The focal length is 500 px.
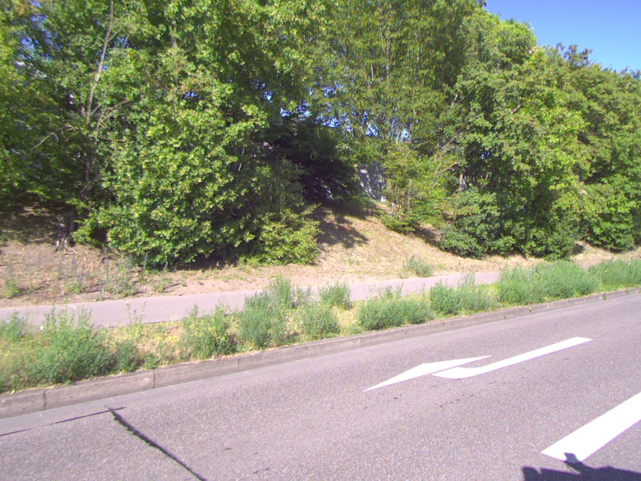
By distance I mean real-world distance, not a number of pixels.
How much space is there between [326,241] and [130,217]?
663 cm

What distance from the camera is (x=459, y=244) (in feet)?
58.7

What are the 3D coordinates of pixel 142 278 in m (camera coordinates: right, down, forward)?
(-3.51, 0.71, 9.69)

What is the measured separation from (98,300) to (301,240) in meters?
5.89

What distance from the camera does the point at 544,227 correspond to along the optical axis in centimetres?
2099

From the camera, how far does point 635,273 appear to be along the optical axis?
586 inches

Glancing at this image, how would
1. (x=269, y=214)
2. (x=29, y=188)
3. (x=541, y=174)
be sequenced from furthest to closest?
(x=541, y=174) → (x=269, y=214) → (x=29, y=188)

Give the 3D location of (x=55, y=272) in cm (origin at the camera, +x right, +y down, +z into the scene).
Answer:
(-497, 57, 920)

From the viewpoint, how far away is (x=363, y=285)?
1183 cm

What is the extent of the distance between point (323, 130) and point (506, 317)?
8.85 meters

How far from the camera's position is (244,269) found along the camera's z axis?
11.7 meters

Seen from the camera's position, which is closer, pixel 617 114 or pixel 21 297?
pixel 21 297

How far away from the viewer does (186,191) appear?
416 inches

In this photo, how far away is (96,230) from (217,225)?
2781 mm

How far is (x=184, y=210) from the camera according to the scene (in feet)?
33.6

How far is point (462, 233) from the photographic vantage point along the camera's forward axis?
1824 cm

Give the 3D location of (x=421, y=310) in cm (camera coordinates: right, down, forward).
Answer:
(161, 108, 797)

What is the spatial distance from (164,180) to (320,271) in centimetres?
473

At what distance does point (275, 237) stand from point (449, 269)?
628 cm

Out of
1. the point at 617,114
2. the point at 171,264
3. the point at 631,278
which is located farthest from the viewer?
the point at 617,114

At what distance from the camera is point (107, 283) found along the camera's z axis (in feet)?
29.3

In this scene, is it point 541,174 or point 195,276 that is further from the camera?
point 541,174

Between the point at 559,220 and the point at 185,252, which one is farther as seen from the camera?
the point at 559,220
